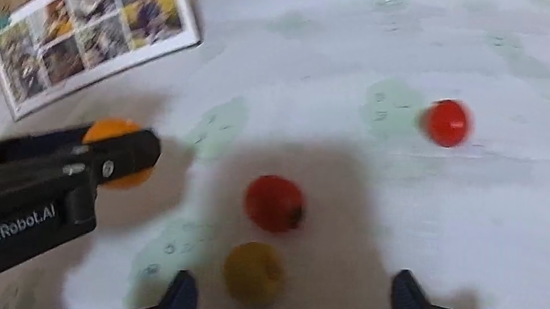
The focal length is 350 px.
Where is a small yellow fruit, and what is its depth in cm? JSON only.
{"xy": [252, 273], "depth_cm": 13.5}
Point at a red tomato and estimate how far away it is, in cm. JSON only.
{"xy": [273, 202], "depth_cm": 15.5}
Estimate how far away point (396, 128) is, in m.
0.21
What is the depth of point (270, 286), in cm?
13.4
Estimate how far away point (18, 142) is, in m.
0.13
